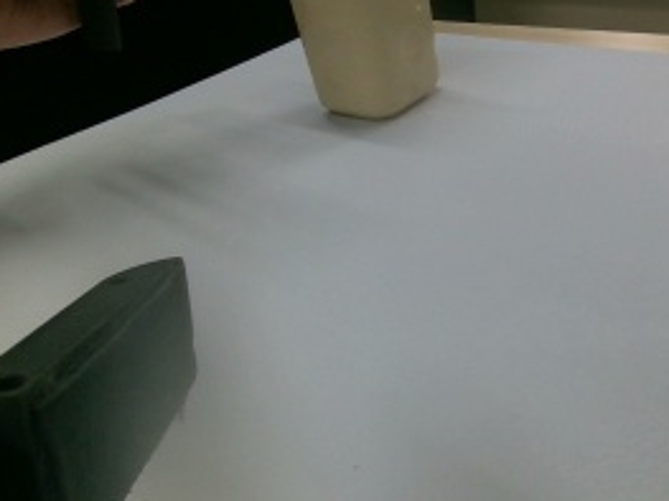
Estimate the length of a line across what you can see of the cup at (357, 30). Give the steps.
Real size ≈ 10.0 cm
Endpoints: (300, 40), (430, 19)
Size in the image = √((430 - 300)² + (40 - 19)²) = 132 px
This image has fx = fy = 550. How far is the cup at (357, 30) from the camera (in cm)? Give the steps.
Depth = focal length × real size / size in the image = 550 × 10.0 / 132 = 41.7 cm
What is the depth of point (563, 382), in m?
0.20
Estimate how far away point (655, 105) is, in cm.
36.6
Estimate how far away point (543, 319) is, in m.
0.23
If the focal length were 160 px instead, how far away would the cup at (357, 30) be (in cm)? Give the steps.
Depth = focal length × real size / size in the image = 160 × 10.0 / 132 = 12.1 cm
